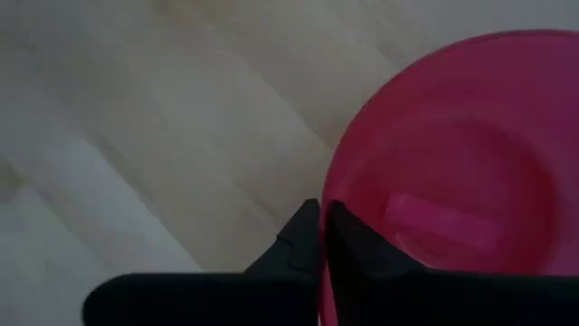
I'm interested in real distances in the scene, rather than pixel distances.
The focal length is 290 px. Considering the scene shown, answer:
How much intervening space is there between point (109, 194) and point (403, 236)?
0.152m

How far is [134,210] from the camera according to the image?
0.157 meters

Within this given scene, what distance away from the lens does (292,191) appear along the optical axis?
143 mm

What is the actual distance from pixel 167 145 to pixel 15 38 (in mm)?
106

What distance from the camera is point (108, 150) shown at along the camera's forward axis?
15.6 cm

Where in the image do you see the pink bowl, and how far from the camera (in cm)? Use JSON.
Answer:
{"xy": [452, 172], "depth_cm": 12.8}

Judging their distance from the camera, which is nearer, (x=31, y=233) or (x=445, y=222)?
(x=445, y=222)

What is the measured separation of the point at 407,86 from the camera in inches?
4.66

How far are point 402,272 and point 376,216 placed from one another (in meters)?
0.073

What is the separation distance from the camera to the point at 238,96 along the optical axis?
0.143 metres

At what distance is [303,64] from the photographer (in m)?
0.137

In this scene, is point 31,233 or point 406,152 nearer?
point 406,152

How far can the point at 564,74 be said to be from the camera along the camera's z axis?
0.111 meters

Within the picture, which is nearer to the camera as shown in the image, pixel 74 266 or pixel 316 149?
pixel 316 149

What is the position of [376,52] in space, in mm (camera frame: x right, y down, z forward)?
(38, -50, 132)

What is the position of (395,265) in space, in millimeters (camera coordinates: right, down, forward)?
(22, 21, 61)

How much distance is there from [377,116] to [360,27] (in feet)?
0.142

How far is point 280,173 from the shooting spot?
143mm
